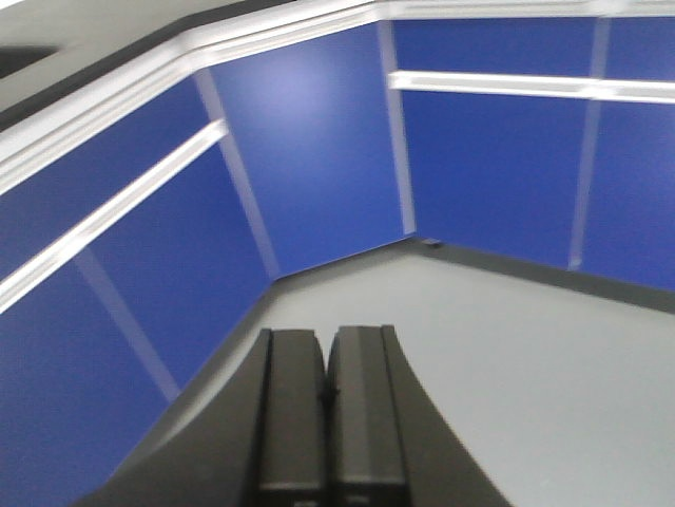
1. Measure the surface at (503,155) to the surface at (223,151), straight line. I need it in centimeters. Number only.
58.5
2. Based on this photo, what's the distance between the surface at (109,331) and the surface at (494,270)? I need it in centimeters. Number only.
93.5
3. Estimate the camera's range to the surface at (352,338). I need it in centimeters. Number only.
11.1
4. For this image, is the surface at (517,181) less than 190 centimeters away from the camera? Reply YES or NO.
YES.
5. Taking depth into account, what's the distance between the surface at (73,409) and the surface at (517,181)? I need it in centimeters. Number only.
95.1
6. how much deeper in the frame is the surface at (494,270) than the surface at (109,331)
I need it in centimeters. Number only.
42.3
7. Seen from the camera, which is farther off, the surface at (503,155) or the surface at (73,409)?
surface at (503,155)
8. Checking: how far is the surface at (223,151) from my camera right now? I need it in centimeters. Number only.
110.7
